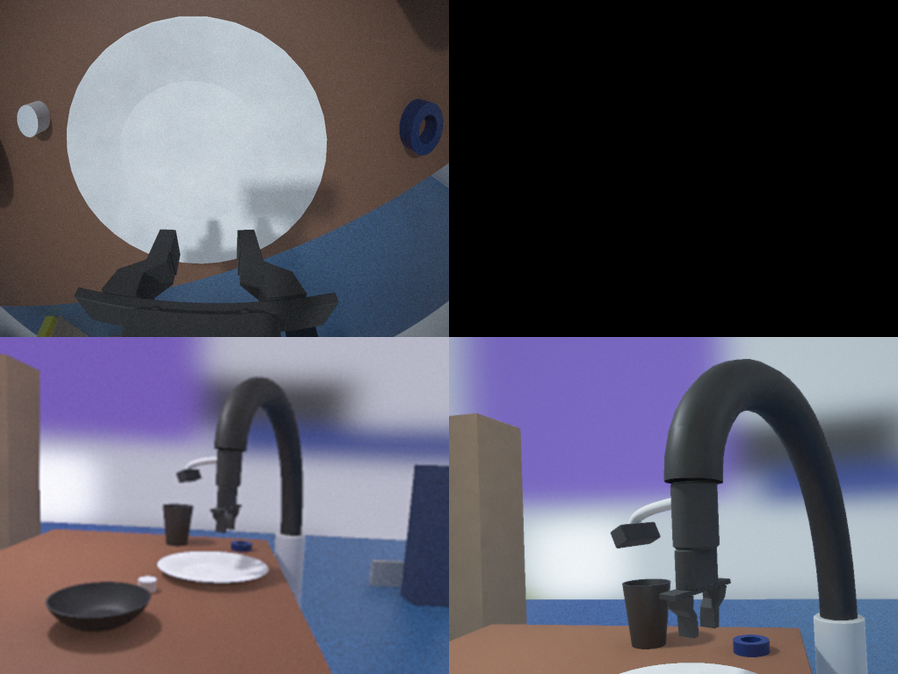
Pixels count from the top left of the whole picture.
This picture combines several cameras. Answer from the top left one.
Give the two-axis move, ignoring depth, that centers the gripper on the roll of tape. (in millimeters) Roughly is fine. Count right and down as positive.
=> +192, -58
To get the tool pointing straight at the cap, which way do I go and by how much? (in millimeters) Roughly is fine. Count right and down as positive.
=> -165, -64
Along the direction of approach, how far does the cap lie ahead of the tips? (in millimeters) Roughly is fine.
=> 68
